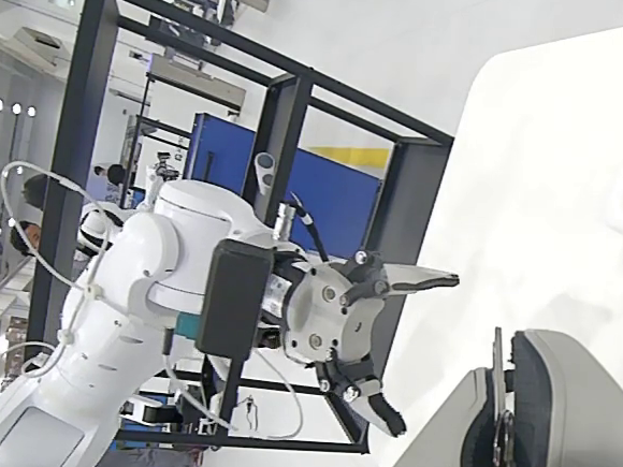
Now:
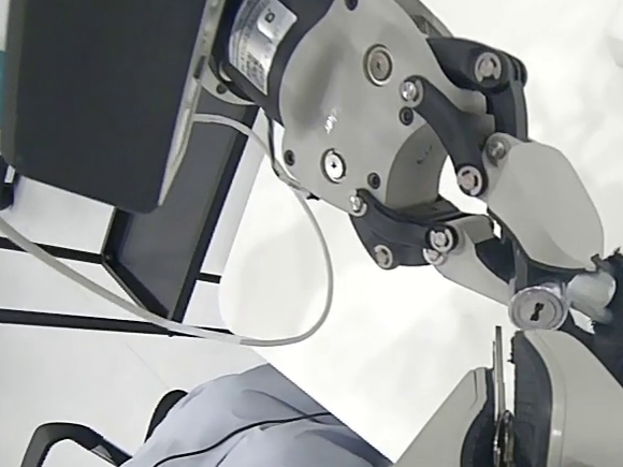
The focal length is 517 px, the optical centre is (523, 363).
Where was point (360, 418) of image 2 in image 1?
out of view
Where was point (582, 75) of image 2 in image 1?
[604, 247]
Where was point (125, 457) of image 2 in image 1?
out of view
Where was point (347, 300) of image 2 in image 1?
hidden
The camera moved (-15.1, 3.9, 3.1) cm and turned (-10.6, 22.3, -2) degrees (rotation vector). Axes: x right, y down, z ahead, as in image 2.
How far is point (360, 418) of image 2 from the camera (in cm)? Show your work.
In image 1: out of view, so can't triangulate
Depth by eye ≈ 51.2 cm
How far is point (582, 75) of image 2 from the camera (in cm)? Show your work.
In image 1: (604, 247)
Lens distortion: small
With the camera's turn undone = (604, 247) rotated by (10.6, -22.3, 2) degrees = (404, 137)
Shift in x = 404 − 582 = -178 px
Pixels from centre = 404 − 523 = -119 px
Depth = (focal length × move right − pixels from centre × move ahead) ÷ shift = (517 × (-15.1) − (-119) × 3.1) ÷ (-178) = (-7806.7 − (-368.9)) ÷ (-178) = -7437.8 ÷ (-178) = 41.8 cm
